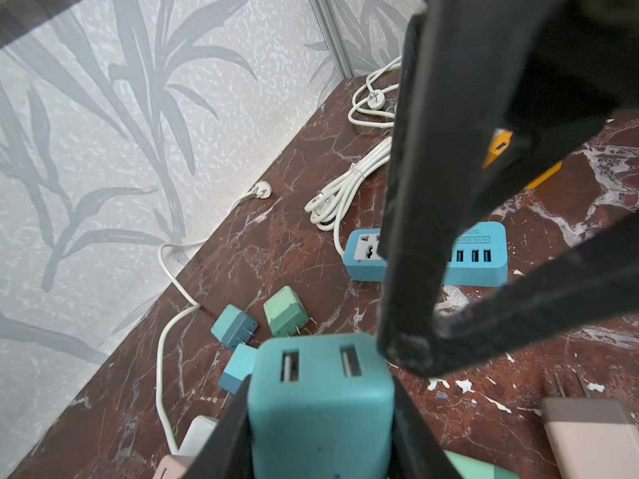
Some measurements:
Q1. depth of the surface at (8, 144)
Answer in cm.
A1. 37.3

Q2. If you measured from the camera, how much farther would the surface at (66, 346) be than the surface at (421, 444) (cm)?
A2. 39.2

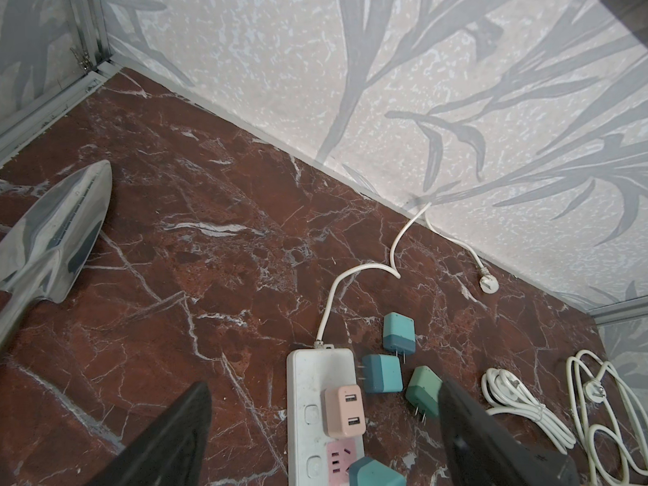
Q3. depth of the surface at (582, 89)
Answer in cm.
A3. 36.5

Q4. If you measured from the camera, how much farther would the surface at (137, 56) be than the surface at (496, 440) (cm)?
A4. 37.7

